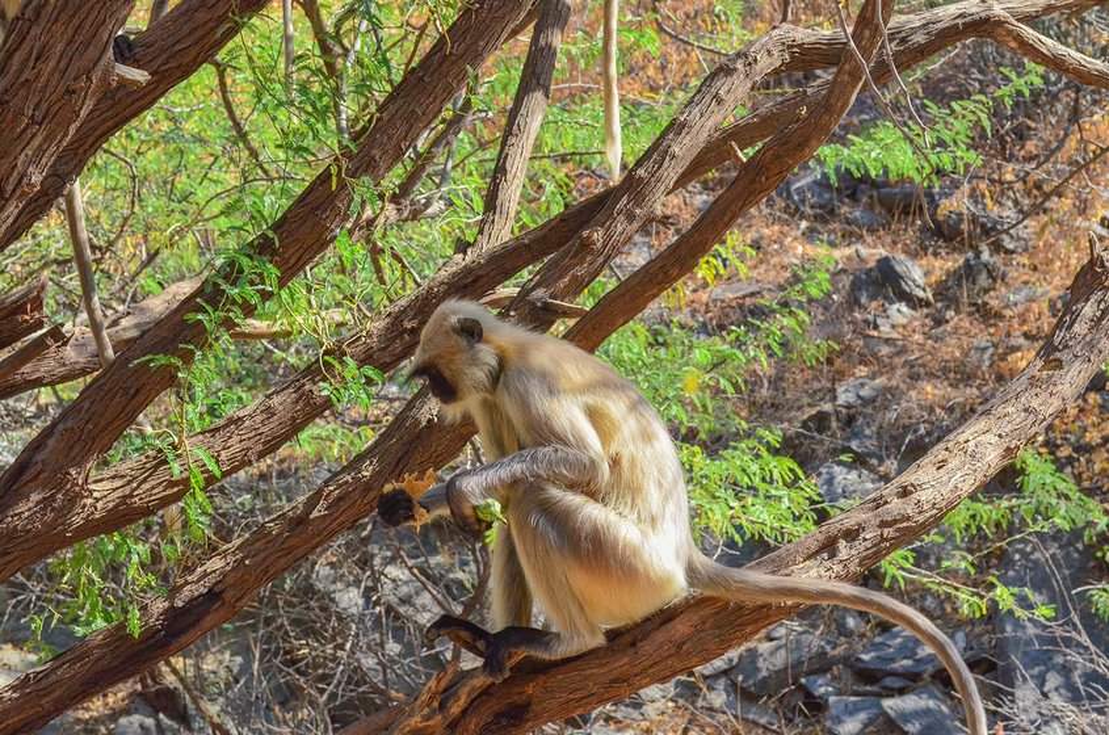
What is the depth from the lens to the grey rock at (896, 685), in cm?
779.7
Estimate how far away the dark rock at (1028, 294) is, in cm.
1041.4
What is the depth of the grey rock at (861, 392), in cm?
975.0
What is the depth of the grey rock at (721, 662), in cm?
810.9
